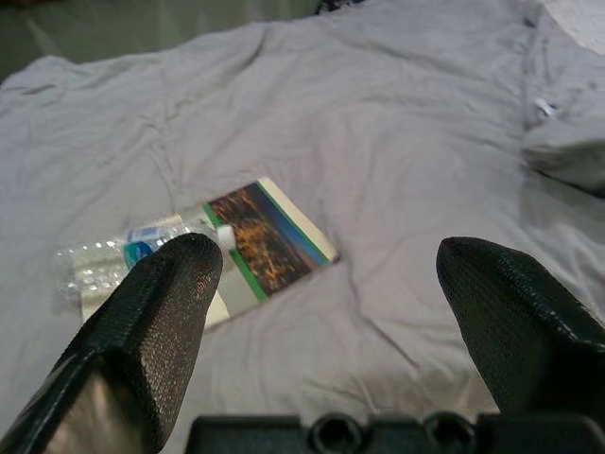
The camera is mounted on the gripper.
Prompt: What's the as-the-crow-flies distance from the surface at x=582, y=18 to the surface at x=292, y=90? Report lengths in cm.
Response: 70.3

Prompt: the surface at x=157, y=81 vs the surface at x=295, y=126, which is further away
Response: surface at x=157, y=81

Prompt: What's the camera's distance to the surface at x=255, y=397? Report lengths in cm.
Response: 33.8

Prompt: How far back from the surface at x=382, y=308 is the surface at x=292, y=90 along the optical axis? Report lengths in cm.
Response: 39.6

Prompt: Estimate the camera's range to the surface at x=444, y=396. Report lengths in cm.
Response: 36.6

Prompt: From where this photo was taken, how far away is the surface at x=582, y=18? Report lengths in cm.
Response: 88.4

